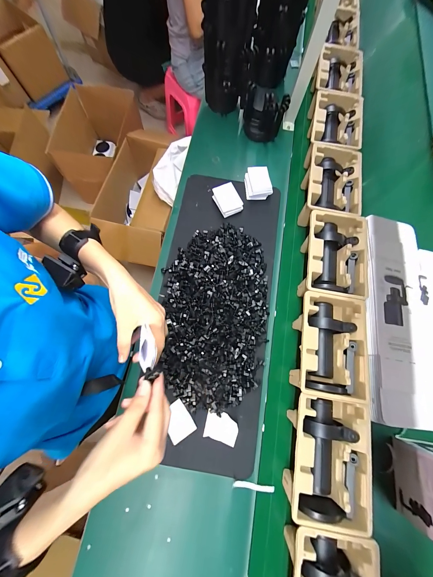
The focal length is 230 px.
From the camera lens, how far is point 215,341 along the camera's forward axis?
54.7 centimetres

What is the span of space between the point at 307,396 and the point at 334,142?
2.322ft

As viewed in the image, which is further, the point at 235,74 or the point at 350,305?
the point at 235,74

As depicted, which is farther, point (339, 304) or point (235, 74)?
point (235, 74)

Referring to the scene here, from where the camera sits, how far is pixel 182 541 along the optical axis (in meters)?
0.483

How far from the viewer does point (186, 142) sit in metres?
1.091

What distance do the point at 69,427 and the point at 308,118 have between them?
113.6cm

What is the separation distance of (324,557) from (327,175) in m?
0.873

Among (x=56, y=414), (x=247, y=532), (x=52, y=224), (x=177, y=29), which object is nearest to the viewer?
(x=56, y=414)

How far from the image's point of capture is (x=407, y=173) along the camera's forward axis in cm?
107.0

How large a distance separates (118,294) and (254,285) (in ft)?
1.230

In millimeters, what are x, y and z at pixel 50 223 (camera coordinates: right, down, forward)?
(-250, -98, 342)

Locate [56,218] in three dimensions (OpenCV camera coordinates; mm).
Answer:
(-242, -106, 345)

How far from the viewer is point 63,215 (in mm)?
352

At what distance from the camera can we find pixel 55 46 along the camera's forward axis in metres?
1.558

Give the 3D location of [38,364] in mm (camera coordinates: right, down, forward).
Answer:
(-190, 81, 243)

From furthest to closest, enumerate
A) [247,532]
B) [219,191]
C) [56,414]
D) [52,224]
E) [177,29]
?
[177,29] > [219,191] > [247,532] > [52,224] > [56,414]

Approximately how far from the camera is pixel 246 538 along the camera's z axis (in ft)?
1.558

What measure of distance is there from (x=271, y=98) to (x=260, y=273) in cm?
51.5

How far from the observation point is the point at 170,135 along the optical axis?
1.493 meters

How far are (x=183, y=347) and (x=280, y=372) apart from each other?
0.294 metres

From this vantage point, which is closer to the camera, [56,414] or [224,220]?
[56,414]

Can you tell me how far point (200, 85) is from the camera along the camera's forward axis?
45.48 inches
